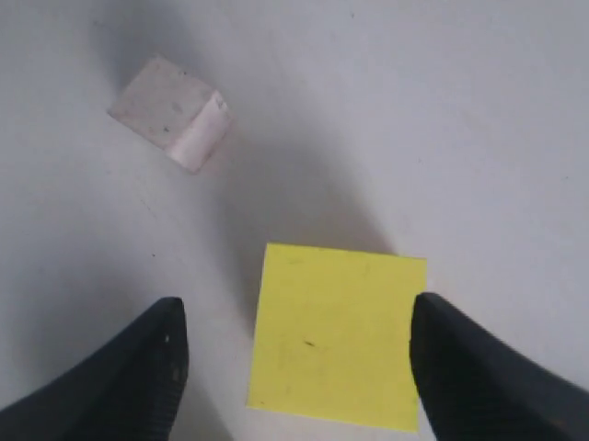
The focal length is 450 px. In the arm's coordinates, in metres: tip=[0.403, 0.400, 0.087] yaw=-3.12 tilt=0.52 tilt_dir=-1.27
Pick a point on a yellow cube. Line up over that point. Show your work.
Yellow cube: at (337, 334)
Going straight down, the gripper lands at: (314, 312)
Offset right in the image ≈ 0.008 m
Offset up in the image ≈ -0.007 m
Image right, in the arm's axes = (cos(yaw), sin(yaw)) = (cos(-3.12), sin(-3.12)) = (-1.000, -0.022)
Image up, in the arm's axes = (-sin(yaw), cos(yaw)) = (0.022, -1.000)
Move = offset right × image right + offset up × image up = 0.008 × (-1.000, -0.022) + (-0.007) × (0.022, -1.000) = (-0.008, 0.007) m
New position = tip + move = (0.403, 0.400) + (-0.008, 0.007) = (0.395, 0.407) m
Distance to move = √((-0.008)² + 0.007²) = 0.011 m
Lined up before moving (within 0.02 m)? 0.011 < 0.02, so yes
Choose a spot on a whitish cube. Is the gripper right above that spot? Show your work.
Whitish cube: at (170, 111)
Going straight down, the gripper lands at: (314, 312)
Offset right in the image ≈ -0.075 m
Offset up in the image ≈ 0.091 m
Image right, in the arm's axes = (cos(yaw), sin(yaw)) = (cos(-3.12), sin(-3.12)) = (-1.000, -0.022)
Image up, in the arm's axes = (-sin(yaw), cos(yaw)) = (0.022, -1.000)
Move = offset right × image right + offset up × image up = -0.075 × (-1.000, -0.022) + 0.091 × (0.022, -1.000) = (0.077, -0.089) m
New position = tip + move = (0.403, 0.400) + (0.077, -0.089) = (0.480, 0.311) m
Distance to move = √(0.077² + (-0.089)²) = 0.118 m
Lined up (within 0.02 m)? 0.118 ≥ 0.02, so no
